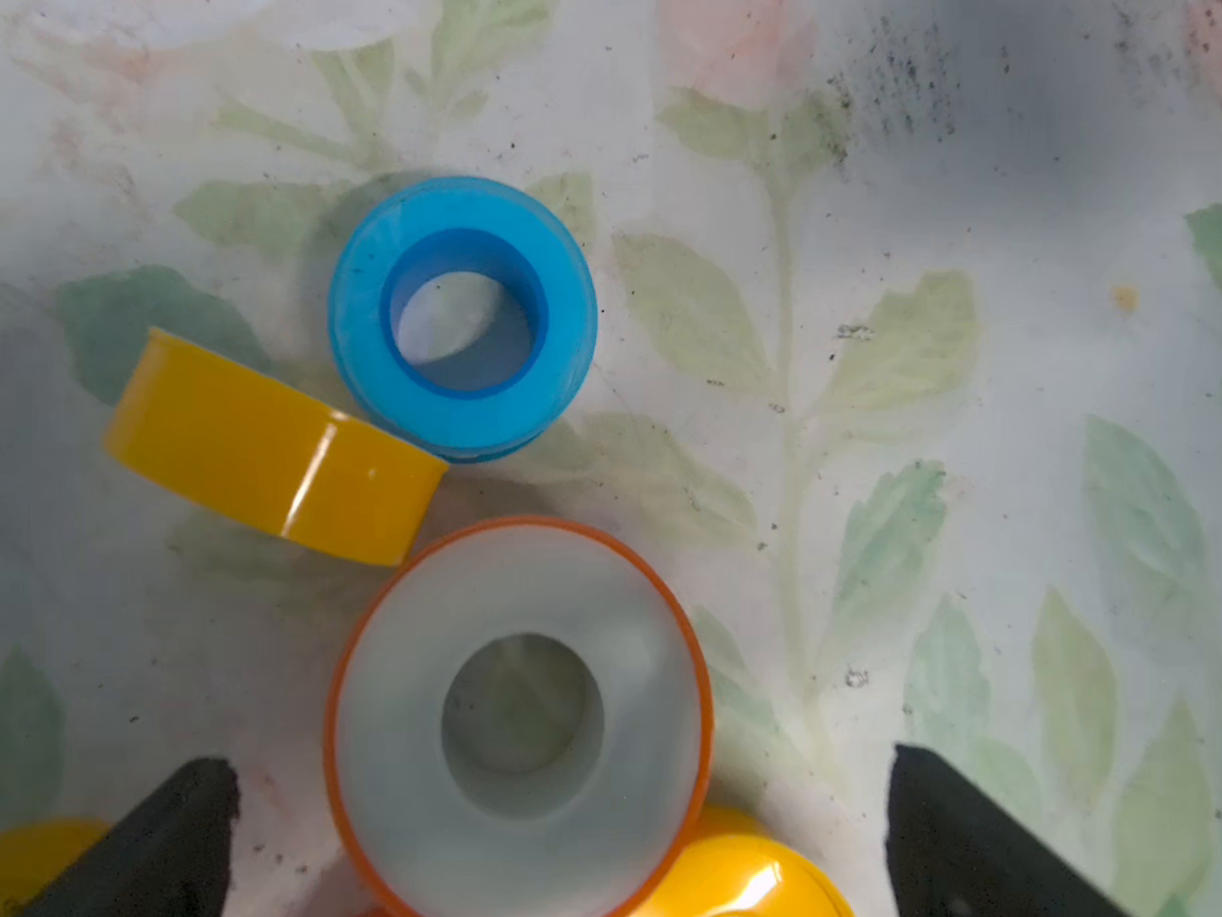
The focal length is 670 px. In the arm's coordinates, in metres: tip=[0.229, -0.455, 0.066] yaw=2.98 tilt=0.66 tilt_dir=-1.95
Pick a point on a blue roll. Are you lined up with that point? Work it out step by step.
Blue roll: pixel (461, 223)
Spot straight below the gripper: (514, 668)
Offset right in the image ≈ -0.015 m
Offset up in the image ≈ 0.087 m
Image right, in the arm's axes = (cos(yaw), sin(yaw)) = (cos(2.98), sin(2.98)) = (-0.987, 0.161)
Image up, in the arm's axes = (-sin(yaw), cos(yaw)) = (-0.161, -0.987)
Move = offset right × image right + offset up × image up = -0.015 × (-0.987, 0.161) + 0.087 × (-0.161, -0.987) = (0.001, -0.088) m
Goal = tip + move = (0.229, -0.455) + (0.001, -0.088) = (0.230, -0.543) m
Length of the move = √(0.001² + (-0.088)²) = 0.088 m
Lined up (within 0.02 m)? 0.088 ≥ 0.02, so no
